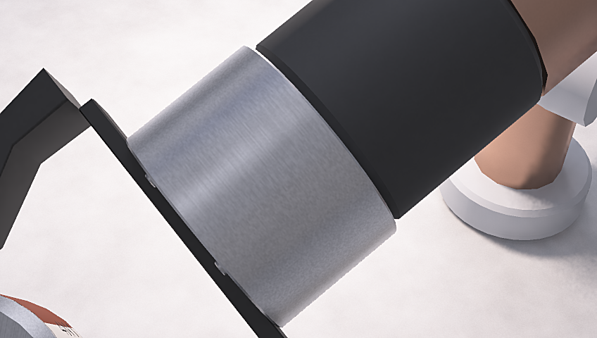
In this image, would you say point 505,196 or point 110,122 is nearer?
point 110,122

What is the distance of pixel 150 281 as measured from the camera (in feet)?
2.161

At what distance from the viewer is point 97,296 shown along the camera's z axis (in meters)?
0.648

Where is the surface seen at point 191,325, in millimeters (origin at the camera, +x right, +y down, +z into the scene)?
(-77, 113, 631)

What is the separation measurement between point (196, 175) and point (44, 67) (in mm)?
637

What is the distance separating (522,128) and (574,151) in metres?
0.096

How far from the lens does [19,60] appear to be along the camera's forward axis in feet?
2.756

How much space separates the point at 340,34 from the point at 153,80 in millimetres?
590

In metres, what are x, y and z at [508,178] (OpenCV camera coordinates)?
(0.162, 0.007, 0.677)

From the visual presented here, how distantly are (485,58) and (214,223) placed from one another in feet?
0.297

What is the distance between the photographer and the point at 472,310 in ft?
2.112

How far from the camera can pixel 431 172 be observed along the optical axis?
261mm

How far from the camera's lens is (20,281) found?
65.7 centimetres

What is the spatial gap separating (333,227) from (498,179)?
1.503ft

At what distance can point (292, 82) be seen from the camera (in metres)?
0.252

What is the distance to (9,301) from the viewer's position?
0.263 m

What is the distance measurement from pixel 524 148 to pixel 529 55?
0.408 metres

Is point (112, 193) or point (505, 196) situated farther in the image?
point (112, 193)

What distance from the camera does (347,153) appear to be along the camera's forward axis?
24.3 centimetres

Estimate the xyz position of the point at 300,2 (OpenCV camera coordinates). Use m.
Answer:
(0.003, -0.173, 0.912)

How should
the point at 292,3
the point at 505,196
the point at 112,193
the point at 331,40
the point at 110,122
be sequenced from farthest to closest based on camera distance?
the point at 292,3 → the point at 112,193 → the point at 505,196 → the point at 110,122 → the point at 331,40

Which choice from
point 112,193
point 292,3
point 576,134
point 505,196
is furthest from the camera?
point 292,3

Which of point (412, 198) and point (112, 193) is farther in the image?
point (112, 193)
